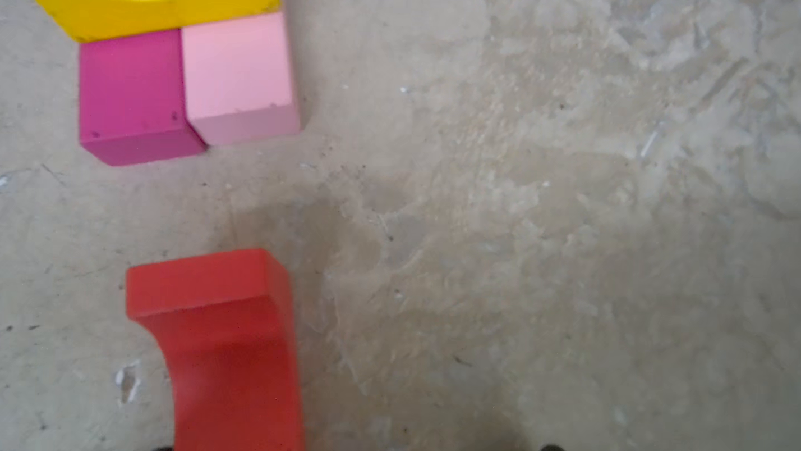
Hit the magenta block at (x=134, y=93) sideways toward the nearest side edge of the frame. Which way is that, right or left?
Left
Starting from the centre of the picture, which direction leads toward the red arch, left or right?
Left
